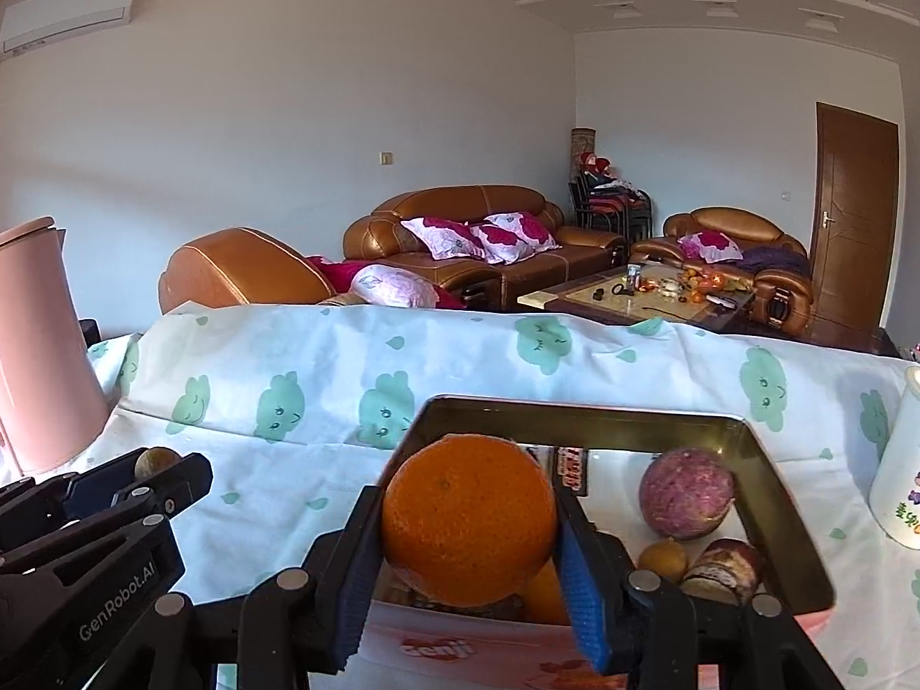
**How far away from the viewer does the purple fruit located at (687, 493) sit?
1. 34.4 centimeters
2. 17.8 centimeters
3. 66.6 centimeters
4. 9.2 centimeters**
2

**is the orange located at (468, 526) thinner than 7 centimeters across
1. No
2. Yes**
2

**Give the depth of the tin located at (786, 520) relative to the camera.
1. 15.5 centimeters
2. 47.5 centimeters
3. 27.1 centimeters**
1

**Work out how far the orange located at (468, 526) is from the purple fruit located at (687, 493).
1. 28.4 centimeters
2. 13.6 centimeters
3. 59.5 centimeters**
2

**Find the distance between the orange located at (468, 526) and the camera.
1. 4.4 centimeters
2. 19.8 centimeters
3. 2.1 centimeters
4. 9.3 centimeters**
4

